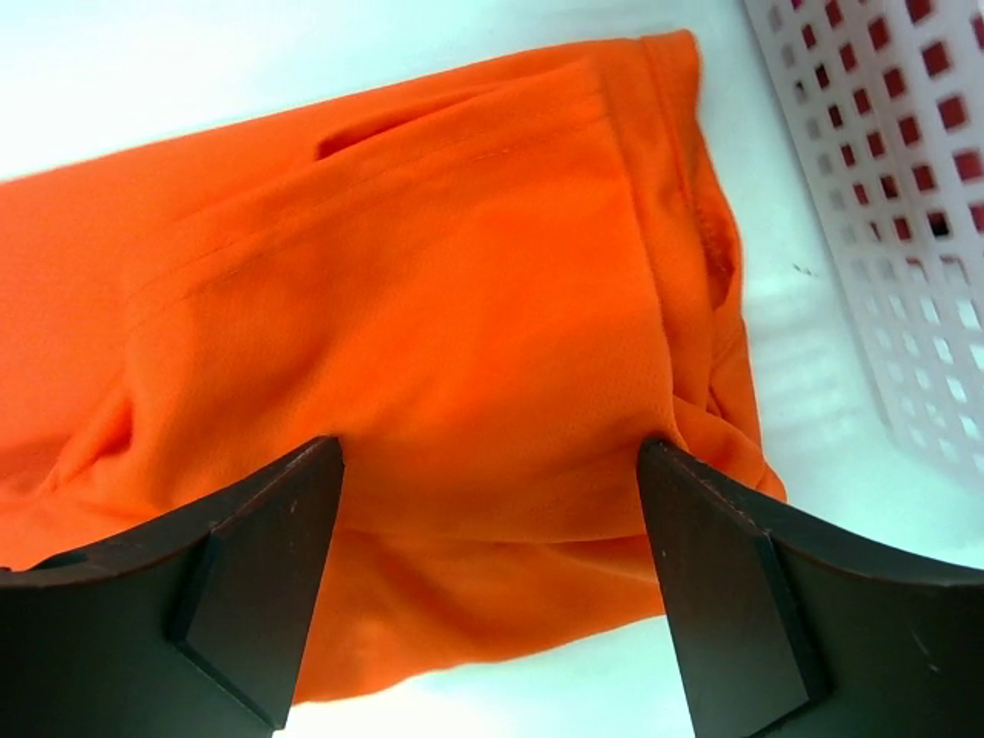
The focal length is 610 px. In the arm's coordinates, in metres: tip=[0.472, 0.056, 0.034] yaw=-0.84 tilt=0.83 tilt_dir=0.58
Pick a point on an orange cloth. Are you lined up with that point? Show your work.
Orange cloth: pixel (466, 272)
Going straight down, the gripper lands at: (486, 451)
Offset right in the image ~ -0.005 m
Offset up in the image ~ 0.042 m
Image right, in the arm's axes = (cos(yaw), sin(yaw)) = (cos(-0.84), sin(-0.84)) = (0.667, -0.745)
Image up, in the arm's axes = (-sin(yaw), cos(yaw)) = (0.745, 0.667)
Move = offset right * image right + offset up * image up = -0.005 * (0.667, -0.745) + 0.042 * (0.745, 0.667) = (0.028, 0.032) m
New position = tip + move = (0.472, 0.056) + (0.028, 0.032) = (0.500, 0.088) m
Length of the move = sqrt(0.028**2 + 0.032**2) = 0.043 m
Lined up (within 0.02 m)? 0.043 >= 0.02, so no
